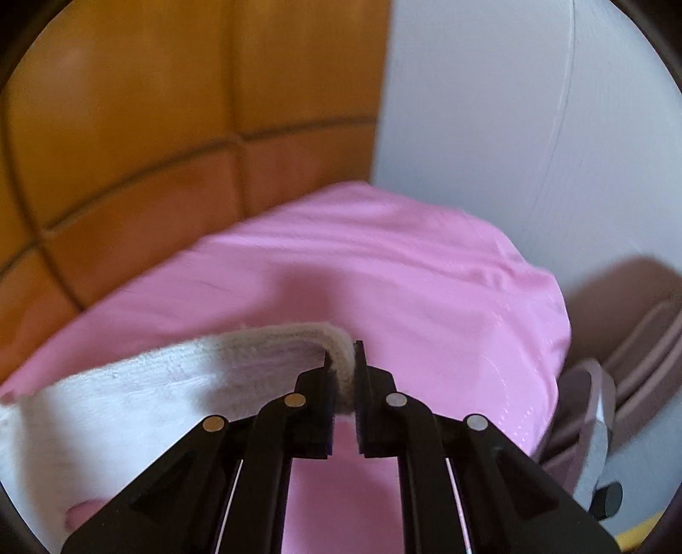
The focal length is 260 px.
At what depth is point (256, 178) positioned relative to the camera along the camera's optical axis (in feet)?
1.455

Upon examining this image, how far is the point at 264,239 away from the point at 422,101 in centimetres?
53.7

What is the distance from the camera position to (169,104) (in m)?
0.241

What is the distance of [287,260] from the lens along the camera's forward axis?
39.0 cm

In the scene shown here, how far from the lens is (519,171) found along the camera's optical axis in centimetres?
50.2

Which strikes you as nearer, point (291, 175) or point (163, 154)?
point (163, 154)

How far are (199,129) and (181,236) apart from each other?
18.0 centimetres

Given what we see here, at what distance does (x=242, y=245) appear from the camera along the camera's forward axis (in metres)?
0.420

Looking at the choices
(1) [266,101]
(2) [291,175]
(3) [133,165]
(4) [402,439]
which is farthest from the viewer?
(2) [291,175]

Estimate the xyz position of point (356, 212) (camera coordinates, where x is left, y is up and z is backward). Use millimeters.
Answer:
(-34, 144, -502)

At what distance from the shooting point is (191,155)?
1.052 feet

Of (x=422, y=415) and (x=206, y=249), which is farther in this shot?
(x=206, y=249)

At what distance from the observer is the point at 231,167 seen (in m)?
0.389

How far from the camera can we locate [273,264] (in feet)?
1.270

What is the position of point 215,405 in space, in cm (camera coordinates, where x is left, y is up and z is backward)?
(8.0, -7.7, -14.4)

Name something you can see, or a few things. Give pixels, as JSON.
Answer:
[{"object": "white wall", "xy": [533, 106]}, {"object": "sheet", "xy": [383, 264]}]

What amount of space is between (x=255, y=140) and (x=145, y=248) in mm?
261

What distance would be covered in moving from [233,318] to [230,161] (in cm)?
26.2
